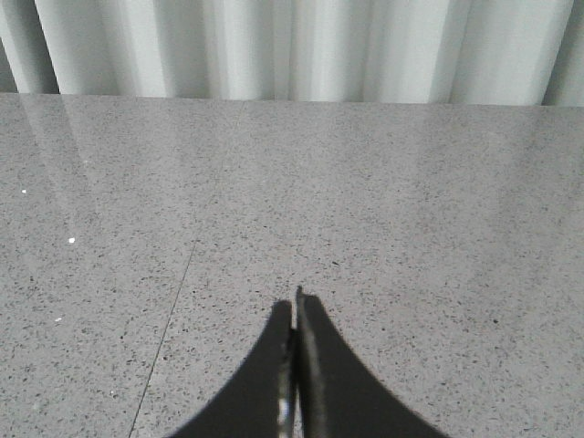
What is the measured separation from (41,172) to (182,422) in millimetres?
347

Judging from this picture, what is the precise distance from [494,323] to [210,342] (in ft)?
0.667

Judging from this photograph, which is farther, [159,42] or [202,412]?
[159,42]

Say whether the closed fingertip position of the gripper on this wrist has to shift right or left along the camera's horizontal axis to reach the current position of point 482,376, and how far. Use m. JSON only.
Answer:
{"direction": "right", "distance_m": 0.121}

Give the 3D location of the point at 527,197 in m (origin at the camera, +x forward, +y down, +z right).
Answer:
(0.463, -0.011, 0.244)

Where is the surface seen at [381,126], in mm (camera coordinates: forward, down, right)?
(599, -109, 124)

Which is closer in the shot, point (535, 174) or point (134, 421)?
point (134, 421)

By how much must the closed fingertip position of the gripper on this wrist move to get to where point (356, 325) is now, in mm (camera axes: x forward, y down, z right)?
(207, 52, 45)

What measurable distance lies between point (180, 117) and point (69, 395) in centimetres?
41.5

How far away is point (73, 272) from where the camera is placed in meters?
0.365

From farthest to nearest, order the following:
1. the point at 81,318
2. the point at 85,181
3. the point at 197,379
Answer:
the point at 85,181 > the point at 81,318 > the point at 197,379

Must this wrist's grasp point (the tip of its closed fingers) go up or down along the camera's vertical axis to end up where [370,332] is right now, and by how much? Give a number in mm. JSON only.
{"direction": "down", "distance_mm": 56}

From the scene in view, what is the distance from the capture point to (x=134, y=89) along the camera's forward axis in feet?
2.272

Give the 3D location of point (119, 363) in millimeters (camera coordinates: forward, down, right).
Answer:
(296, 101, -111)

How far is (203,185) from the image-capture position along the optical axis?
47.3cm

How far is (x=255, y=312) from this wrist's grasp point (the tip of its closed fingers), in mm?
222

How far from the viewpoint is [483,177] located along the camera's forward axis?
494 millimetres

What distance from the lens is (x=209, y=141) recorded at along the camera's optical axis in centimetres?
55.6

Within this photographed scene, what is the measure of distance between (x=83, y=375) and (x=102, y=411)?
31mm

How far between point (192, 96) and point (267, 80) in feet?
0.399

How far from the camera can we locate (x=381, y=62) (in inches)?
26.02

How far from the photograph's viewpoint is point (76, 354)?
302 mm

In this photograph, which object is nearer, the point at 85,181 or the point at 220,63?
the point at 85,181

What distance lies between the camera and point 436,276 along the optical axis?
14.43 inches

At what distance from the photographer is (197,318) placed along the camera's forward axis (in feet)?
1.073

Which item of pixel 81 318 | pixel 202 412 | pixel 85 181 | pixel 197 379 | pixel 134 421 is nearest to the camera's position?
pixel 202 412

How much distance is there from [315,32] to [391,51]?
4.54 inches
